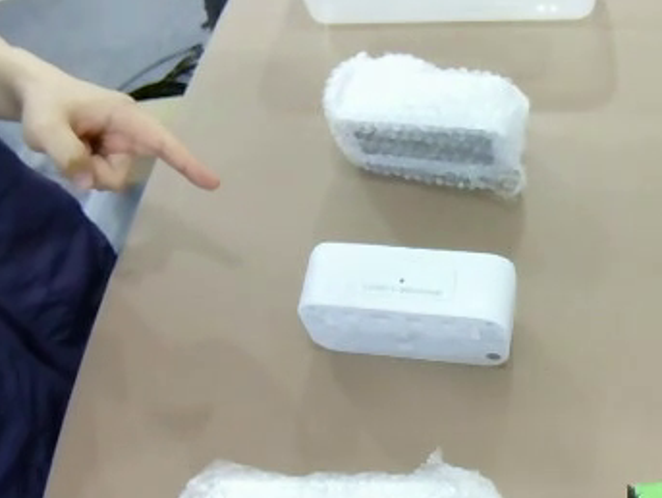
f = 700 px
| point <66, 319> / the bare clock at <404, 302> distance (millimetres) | 374 |
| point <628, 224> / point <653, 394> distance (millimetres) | 143 |
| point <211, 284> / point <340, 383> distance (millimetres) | 141 |
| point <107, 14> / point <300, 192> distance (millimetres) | 2393 |
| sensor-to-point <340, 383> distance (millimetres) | 475 |
